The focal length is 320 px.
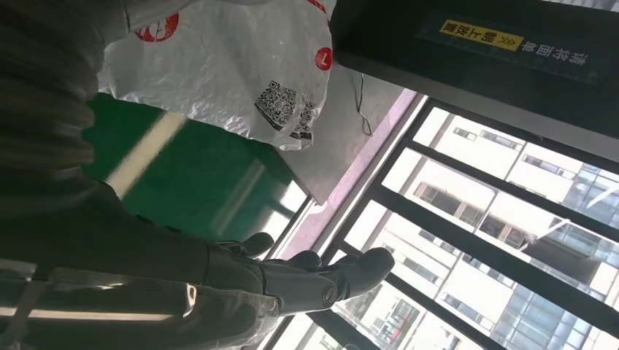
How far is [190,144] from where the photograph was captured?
0.324 m

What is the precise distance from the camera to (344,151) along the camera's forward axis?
53.9cm

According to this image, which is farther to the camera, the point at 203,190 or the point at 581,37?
the point at 203,190

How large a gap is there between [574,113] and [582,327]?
1.835 meters

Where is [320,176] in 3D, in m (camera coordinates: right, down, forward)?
(0.020, -0.004, 0.519)

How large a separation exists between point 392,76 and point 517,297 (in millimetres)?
1787

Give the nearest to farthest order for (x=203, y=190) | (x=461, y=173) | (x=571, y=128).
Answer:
(x=571, y=128) < (x=203, y=190) < (x=461, y=173)

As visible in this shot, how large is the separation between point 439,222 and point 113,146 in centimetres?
184.4

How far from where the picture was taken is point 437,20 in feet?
1.060

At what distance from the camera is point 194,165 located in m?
0.342

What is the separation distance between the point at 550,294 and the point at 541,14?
1.810 m

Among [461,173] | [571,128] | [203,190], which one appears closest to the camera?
[571,128]

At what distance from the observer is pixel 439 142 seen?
7.185ft

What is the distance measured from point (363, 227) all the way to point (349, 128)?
1450mm

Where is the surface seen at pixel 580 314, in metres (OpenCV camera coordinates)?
(1.327, 0.662, 1.521)

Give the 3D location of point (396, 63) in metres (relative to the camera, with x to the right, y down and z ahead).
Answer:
(0.090, -0.119, 0.322)

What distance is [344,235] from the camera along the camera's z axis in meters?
1.847

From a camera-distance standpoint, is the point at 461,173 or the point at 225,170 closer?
the point at 225,170

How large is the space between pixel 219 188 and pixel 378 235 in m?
1.647

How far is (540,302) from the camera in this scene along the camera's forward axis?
1.589m

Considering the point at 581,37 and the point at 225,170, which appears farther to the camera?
the point at 225,170

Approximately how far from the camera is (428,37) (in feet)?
1.048

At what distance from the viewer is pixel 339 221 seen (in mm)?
1841
